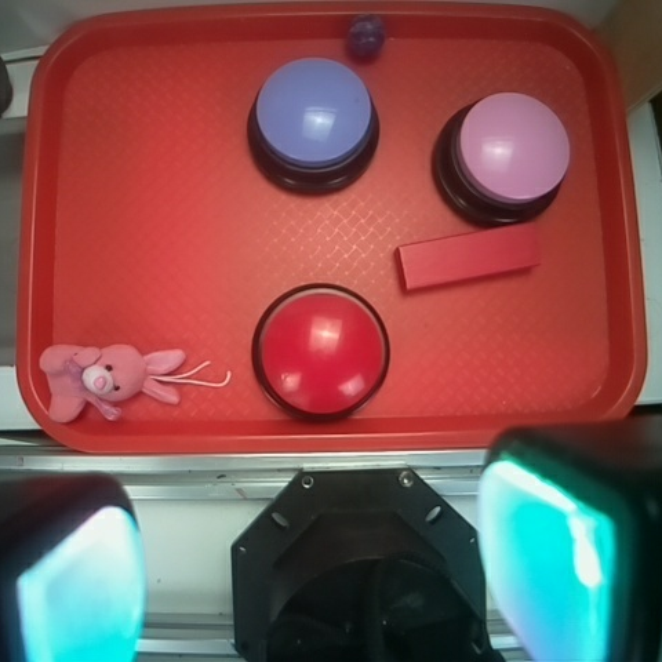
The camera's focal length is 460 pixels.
is the small red block at (469, 258) thinner than 68 millimeters across
Yes or no? yes
Estimate depth: the pink plush rabbit at (104, 377). A rough figure will do. 268 millimeters
What's the z-distance of the pink button at (510, 148) from the camera? A rough figure will do. 276 millimeters
Estimate how far from the lens the small red block at (469, 258) is. A rough figure will do. 291 millimeters
Longest visible extent of the small red block at (469, 258)? A rough figure will do. 91 millimeters
Determine whether the red tray at (144, 208) or the red button at (319, 345) is closer to the camera. the red button
